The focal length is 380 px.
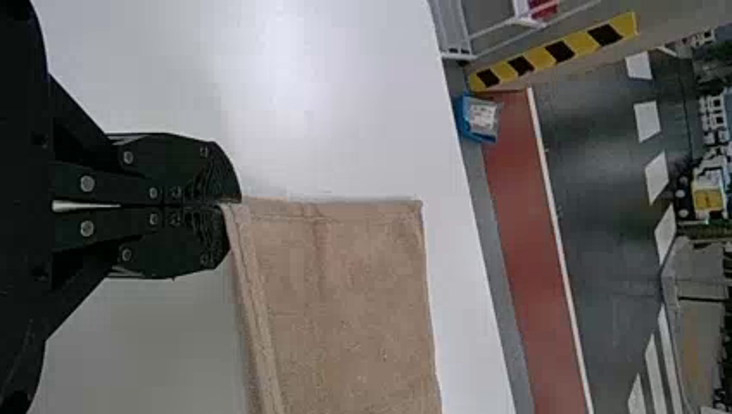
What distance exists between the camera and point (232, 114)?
292mm

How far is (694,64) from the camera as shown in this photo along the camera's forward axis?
1103.1 cm

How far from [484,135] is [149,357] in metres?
2.008

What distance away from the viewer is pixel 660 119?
691.8 centimetres

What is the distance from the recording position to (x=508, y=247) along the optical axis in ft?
7.477

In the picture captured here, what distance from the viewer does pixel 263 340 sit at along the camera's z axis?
0.286 meters

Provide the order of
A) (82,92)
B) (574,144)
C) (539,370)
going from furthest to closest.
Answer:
1. (574,144)
2. (539,370)
3. (82,92)

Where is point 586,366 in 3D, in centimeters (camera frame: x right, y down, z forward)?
(175.9, 129.1, 296.1)

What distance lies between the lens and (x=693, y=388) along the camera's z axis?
19.021 ft

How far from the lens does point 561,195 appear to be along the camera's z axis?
9.873 feet

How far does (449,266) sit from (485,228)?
1.752 metres

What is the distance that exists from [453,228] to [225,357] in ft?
1.024

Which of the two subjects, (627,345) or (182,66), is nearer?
(182,66)

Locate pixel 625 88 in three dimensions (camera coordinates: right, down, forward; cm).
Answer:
(365.0, -164.2, 520.3)

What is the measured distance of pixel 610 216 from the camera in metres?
3.912

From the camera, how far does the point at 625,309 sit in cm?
393.8

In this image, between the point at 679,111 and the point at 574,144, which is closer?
the point at 574,144

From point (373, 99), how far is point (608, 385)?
3.992 meters

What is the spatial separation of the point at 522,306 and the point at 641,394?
292.0 cm

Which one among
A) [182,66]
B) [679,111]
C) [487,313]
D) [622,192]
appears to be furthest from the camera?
[679,111]

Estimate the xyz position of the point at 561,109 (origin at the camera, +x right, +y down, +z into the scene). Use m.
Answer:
(1.713, -0.840, 3.251)

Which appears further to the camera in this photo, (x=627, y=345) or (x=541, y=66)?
(x=627, y=345)

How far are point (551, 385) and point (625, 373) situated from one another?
72.29 inches
